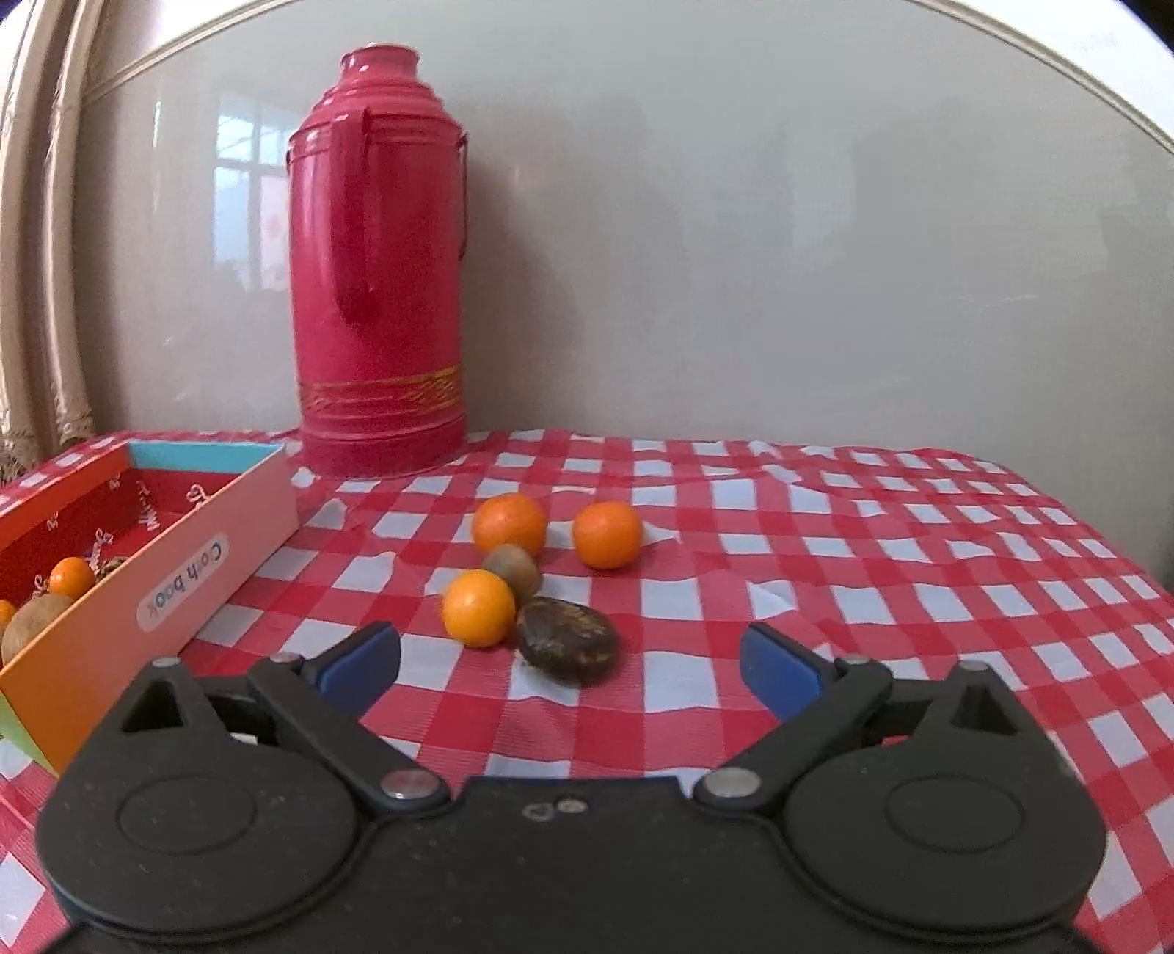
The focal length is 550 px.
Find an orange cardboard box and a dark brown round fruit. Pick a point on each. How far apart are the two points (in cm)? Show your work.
Orange cardboard box: pixel (193, 514), depth ≈ 21.8 cm
Dark brown round fruit: pixel (569, 641), depth ≈ 20.4 cm
Difference in the image plane ≈ 18.8 cm
Depth difference = 21.8 - 20.4 = 1.4 cm
Total distance = sqrt(difference in the image plane^2 + depth difference^2) = sqrt(18.8^2 + 1.4^2) = 18.9 cm
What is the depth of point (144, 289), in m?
0.510
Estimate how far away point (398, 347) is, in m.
0.384
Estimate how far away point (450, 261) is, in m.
0.401
